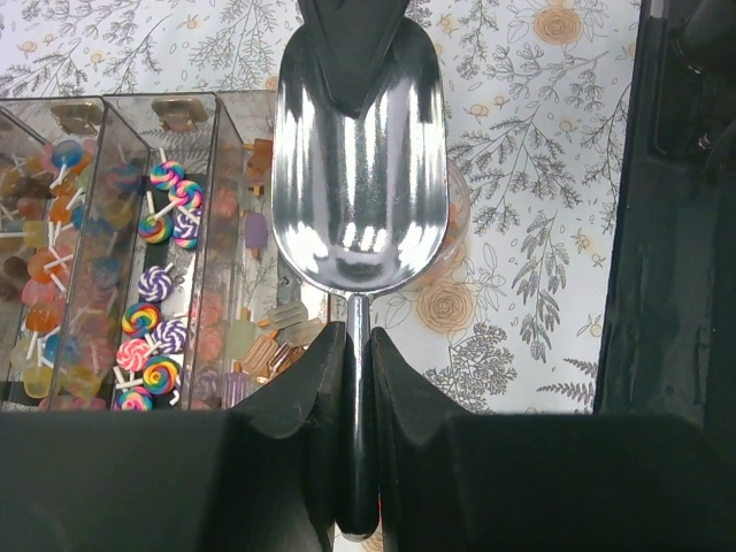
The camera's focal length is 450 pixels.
1. If you measured straight from the surface at <696, 455> to the surface at <18, 366> with a ruler, what would you get? In millimeters, please. A rough figure will do.
roughly 392 millimeters
2. If you measured straight from the surface at <205, 132> to the surface at <590, 151> with a ruler, what would you get? In millimeters, please. A rough figure will do.
roughly 296 millimeters
3. If you measured straight from the surface at <97, 496> to the surface at <447, 286> with a ruler, what would you get? In millimeters, please. A rough figure will do.
roughly 301 millimeters
4. What depth would a depth sensor at the camera report for the surface at <205, 132>? In millimeters, please. A rough figure will do.
roughly 346 millimeters
5. If I'm looking through this camera, how far away is the surface at <97, 496>? In millimeters, please. A rough figure will do.
roughly 30 millimeters
6. How far does the surface at <606, 385> lie from the point of view of this shot? In millimeters, please. A rough figure will do.
roughly 296 millimeters
